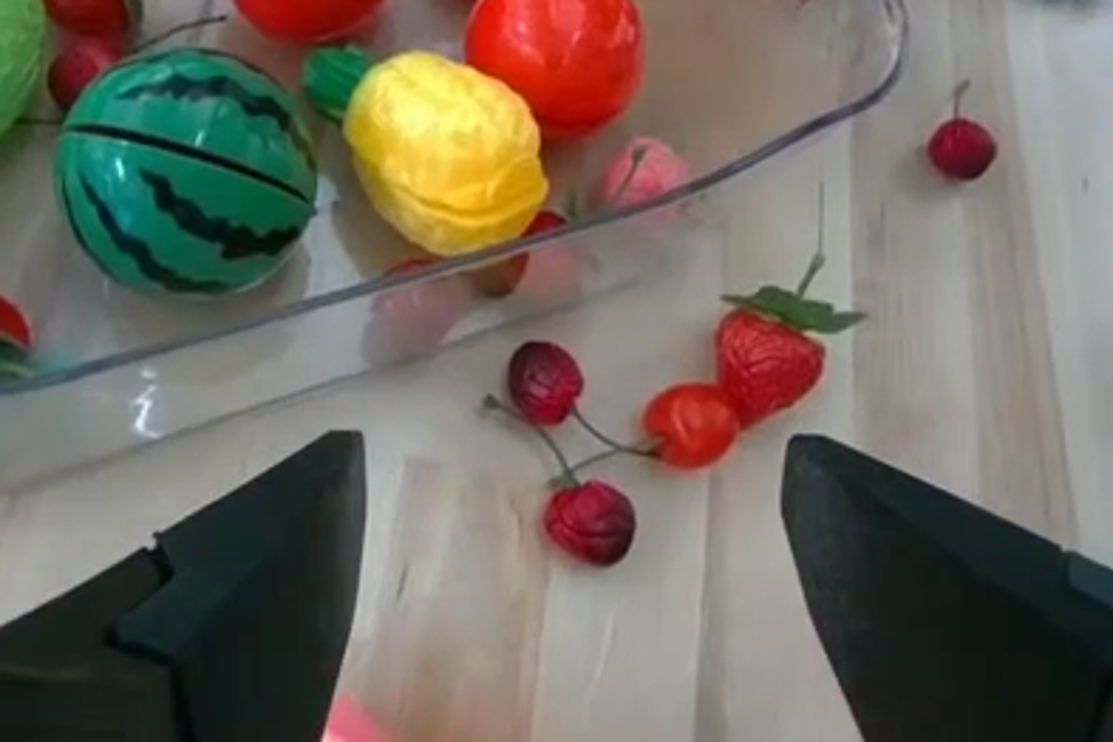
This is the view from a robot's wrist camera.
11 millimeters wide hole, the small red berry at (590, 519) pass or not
no

